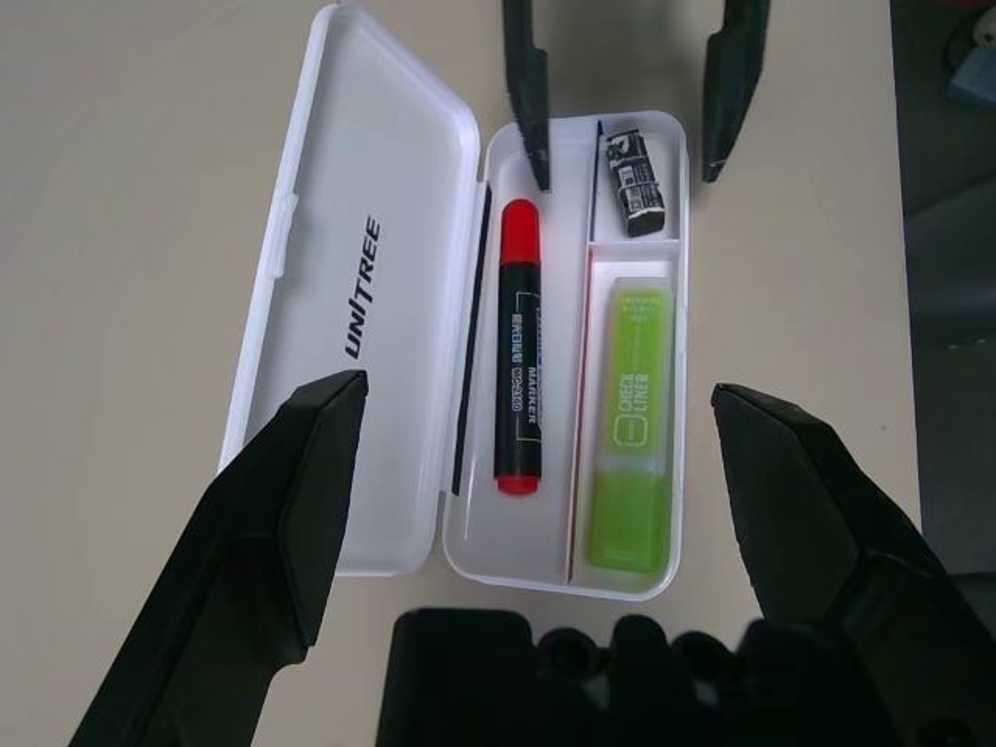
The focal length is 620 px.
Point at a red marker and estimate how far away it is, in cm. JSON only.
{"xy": [520, 338], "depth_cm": 24.3}
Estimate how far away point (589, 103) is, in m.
0.282
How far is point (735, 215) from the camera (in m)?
0.248
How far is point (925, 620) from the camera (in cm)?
6.8
